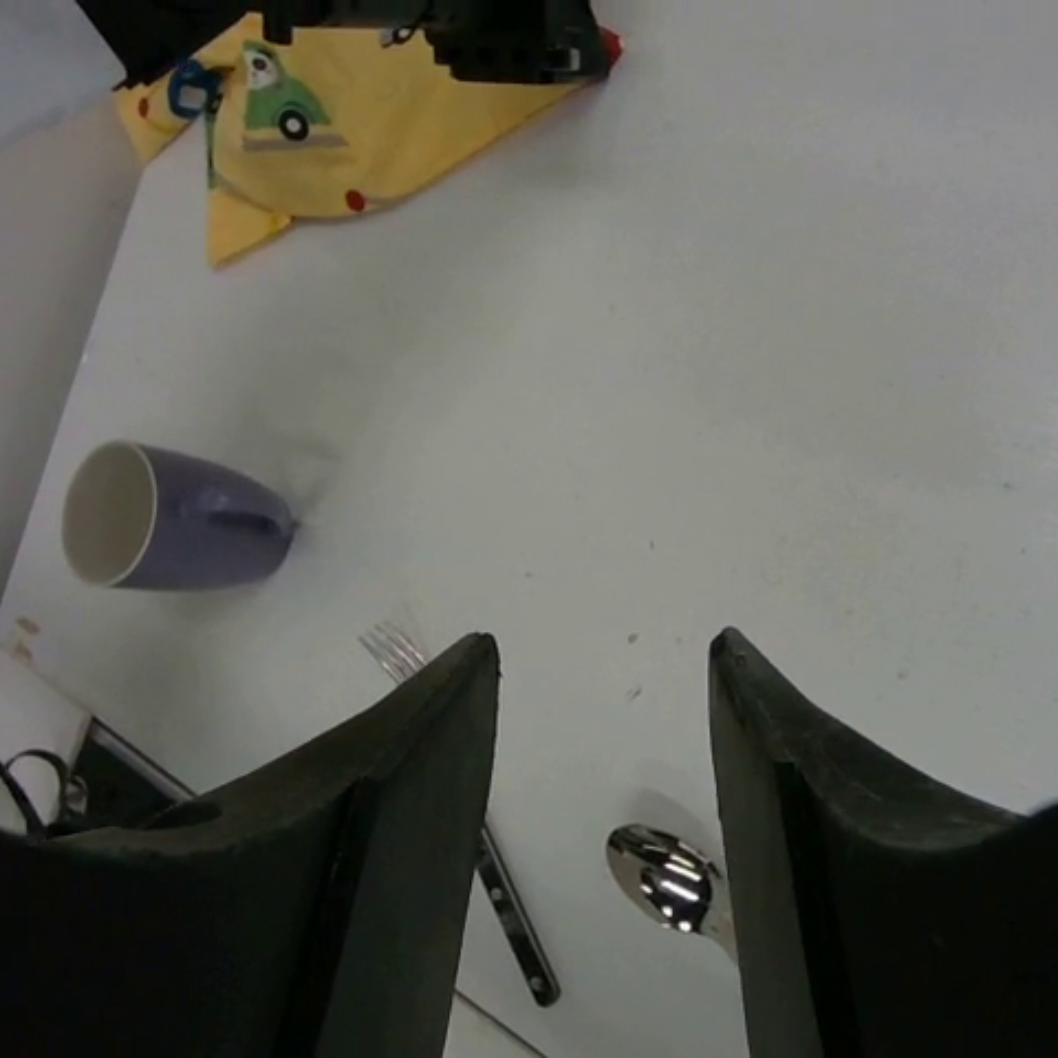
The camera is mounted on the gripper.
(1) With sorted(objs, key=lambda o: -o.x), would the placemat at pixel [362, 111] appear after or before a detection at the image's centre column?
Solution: After
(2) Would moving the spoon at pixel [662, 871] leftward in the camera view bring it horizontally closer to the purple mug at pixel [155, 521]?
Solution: Yes
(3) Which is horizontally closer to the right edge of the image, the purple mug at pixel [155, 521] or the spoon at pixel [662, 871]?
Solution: The spoon
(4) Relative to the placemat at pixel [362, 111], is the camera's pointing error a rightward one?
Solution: Yes
